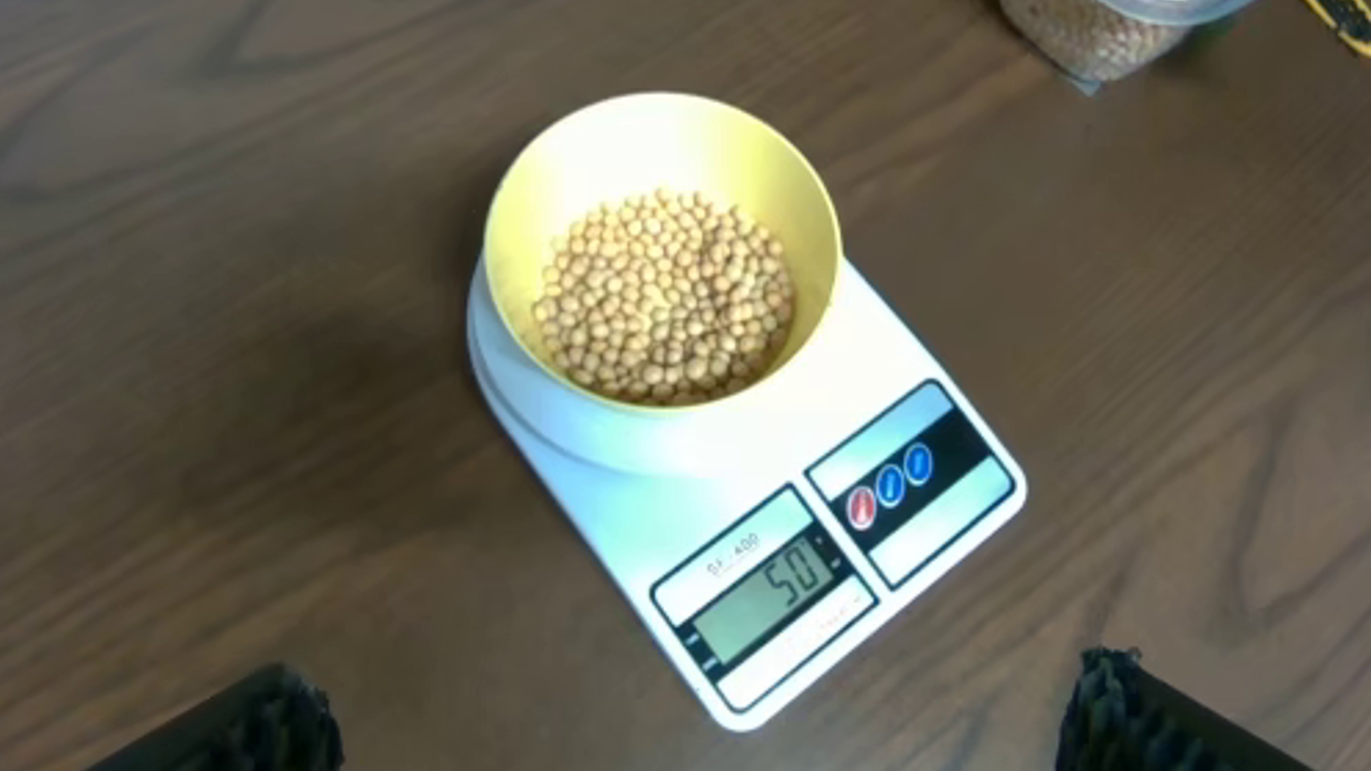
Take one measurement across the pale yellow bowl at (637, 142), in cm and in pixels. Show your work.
Real span ≈ 12.1 cm
Edges: (485, 252), (841, 252)
Span in the image = 841 - 485 = 356 px
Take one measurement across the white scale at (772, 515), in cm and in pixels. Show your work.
Real span ≈ 15.0 cm
Edges: (579, 527), (875, 296)
Span in the image = √((875 - 579)² + (527 - 296)²) = 375 px
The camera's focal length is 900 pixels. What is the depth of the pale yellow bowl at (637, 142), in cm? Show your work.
Distance = focal length · real span / span in the image = 900 · 12.1 / 356 = 30.6 cm
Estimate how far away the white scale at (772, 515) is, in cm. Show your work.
Distance = focal length · real span / span in the image = 900 · 15.0 / 375 = 36.0 cm
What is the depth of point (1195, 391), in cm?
38.8
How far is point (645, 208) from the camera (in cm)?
34.7
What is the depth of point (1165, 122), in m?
0.44
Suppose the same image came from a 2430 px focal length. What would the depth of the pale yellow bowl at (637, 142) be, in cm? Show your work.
Distance = focal length · real span / span in the image = 2430 · 12.1 / 356 = 82.6 cm
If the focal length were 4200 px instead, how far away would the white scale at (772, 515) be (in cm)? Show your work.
Distance = focal length · real span / span in the image = 4200 · 15.0 / 375 = 168.0 cm
